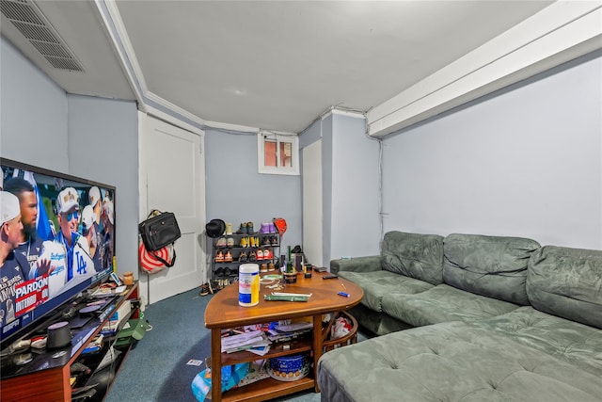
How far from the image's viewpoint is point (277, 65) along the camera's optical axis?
2.22m

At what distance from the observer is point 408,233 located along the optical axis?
2.69 m

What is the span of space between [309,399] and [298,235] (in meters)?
2.85

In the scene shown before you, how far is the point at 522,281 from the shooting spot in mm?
1680

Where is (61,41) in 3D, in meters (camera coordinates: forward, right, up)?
(1.58, -1.54, 1.02)

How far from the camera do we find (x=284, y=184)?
4152mm

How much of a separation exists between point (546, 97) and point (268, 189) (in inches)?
130

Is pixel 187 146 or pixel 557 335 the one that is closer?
pixel 557 335

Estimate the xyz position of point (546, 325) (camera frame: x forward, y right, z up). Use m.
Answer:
(1.40, 1.39, -0.71)

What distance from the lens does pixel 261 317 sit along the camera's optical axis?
1.24 meters

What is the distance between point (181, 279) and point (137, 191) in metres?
1.29

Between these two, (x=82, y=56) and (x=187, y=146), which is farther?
(x=187, y=146)

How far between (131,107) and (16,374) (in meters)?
2.40

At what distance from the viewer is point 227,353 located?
1.36 meters

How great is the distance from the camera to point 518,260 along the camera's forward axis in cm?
173

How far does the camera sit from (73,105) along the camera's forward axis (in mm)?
2336

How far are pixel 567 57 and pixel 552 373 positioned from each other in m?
1.91

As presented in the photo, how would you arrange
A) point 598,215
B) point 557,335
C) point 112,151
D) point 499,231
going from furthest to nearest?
point 112,151 > point 499,231 > point 598,215 > point 557,335

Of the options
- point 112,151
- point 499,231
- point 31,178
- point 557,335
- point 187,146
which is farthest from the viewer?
point 187,146

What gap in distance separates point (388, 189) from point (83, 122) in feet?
11.1

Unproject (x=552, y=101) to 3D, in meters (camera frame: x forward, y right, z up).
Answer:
(1.75, 1.79, 0.71)

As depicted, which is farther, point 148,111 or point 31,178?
point 148,111

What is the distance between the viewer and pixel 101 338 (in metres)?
1.51
